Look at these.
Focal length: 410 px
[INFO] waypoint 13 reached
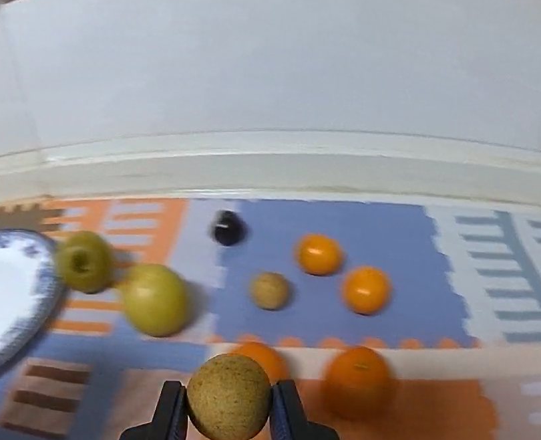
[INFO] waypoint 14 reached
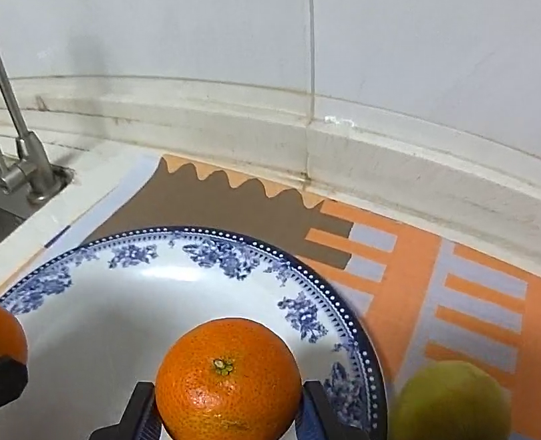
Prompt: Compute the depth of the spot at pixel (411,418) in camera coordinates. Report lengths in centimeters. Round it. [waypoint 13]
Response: 21 centimetres

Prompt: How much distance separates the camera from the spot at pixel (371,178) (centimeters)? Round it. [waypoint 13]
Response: 43 centimetres

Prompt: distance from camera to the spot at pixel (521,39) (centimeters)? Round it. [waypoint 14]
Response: 18 centimetres

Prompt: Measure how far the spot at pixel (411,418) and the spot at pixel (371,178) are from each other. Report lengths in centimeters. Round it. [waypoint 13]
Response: 27 centimetres

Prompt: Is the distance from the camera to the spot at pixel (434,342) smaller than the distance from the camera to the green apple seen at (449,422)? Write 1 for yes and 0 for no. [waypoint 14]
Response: 0

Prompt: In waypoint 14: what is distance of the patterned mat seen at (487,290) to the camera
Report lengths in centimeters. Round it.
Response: 21 centimetres

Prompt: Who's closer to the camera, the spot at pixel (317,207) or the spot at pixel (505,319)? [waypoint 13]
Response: The spot at pixel (505,319)

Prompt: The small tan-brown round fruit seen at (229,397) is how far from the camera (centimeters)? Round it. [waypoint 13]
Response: 10 centimetres

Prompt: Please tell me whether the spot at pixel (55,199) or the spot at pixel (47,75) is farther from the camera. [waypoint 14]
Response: The spot at pixel (47,75)

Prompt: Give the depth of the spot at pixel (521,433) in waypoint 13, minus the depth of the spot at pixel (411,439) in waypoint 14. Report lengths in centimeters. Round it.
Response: 7 centimetres

